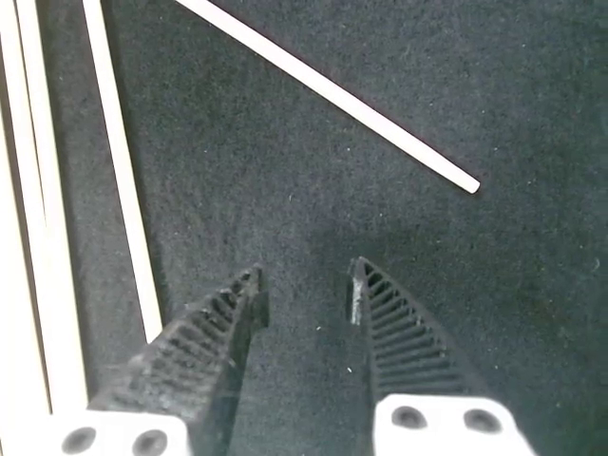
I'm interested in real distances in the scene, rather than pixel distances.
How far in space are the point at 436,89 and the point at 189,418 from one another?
136 mm

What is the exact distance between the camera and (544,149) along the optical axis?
0.520 feet

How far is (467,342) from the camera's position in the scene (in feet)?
0.519

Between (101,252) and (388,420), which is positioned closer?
(388,420)

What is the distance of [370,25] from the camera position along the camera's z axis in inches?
6.30

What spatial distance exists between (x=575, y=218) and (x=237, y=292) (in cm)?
12.6

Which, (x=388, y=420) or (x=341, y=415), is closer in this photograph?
(x=388, y=420)

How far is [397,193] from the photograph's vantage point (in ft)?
0.522

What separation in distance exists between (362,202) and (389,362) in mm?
74

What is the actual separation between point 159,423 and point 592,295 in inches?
6.10

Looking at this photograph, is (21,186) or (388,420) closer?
(388,420)

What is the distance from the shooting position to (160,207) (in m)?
0.161

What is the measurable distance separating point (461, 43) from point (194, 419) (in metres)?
0.152

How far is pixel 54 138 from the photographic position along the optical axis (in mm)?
162

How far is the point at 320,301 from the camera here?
0.159 meters

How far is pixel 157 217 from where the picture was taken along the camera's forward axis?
0.527 ft

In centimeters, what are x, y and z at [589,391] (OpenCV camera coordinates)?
(10.6, 6.2, 15.7)

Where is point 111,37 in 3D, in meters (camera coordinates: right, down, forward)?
(-0.070, -0.069, 0.162)

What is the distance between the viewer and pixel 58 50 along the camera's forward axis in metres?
0.162

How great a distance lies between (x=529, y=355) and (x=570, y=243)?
0.143 ft

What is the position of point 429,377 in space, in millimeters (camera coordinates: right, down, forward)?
(28, 33, 92)
